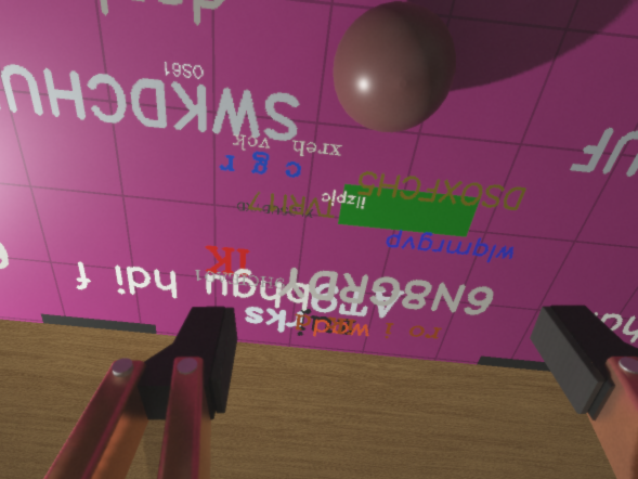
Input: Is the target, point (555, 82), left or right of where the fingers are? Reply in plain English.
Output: That's right.
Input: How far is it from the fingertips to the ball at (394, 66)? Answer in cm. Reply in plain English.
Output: My estimate: 7.4 cm.
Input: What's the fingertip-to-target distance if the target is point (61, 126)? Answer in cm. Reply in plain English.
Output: That's about 15.4 cm.
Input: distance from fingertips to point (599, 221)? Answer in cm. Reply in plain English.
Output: About 13.7 cm.
